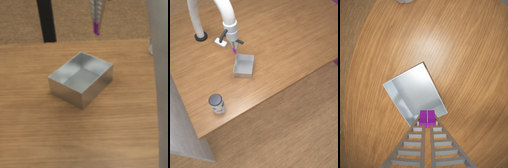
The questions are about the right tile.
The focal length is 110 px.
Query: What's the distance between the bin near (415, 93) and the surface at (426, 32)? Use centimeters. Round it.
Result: 18 cm
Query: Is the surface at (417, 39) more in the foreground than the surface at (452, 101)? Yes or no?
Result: yes
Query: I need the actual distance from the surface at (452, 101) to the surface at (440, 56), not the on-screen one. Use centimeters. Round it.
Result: 14 cm
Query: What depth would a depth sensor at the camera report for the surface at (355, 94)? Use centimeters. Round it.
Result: 32 cm
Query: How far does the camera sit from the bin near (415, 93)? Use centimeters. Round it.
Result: 31 cm
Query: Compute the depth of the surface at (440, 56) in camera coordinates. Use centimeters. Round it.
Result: 28 cm
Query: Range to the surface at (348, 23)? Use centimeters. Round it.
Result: 98 cm
